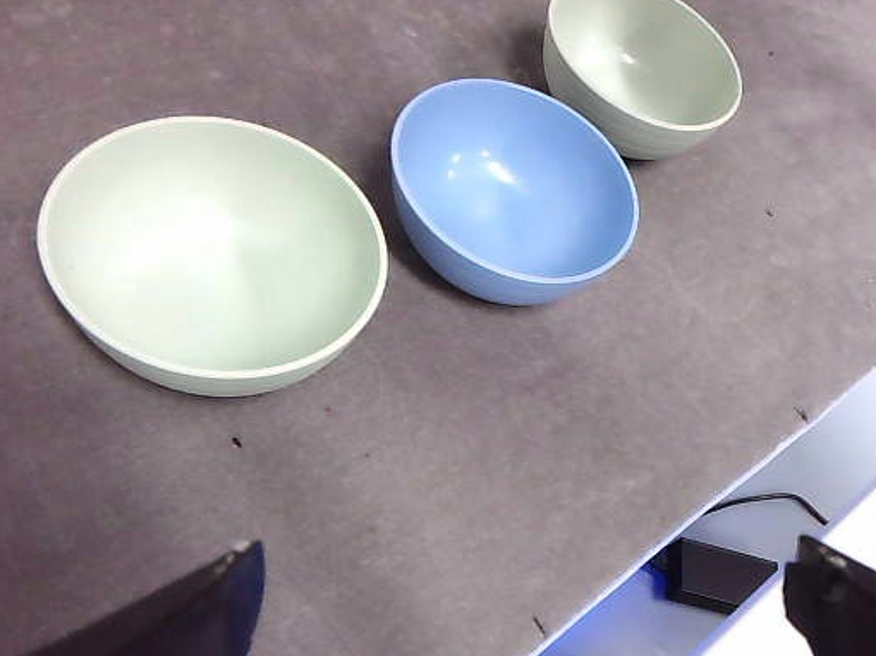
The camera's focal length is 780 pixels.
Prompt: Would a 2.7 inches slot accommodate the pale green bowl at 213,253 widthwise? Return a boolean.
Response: False

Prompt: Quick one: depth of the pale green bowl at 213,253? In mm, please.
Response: 382 millimetres

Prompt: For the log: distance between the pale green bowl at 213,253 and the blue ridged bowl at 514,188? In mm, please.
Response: 180 millimetres

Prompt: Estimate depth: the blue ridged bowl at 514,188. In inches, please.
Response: 19 inches

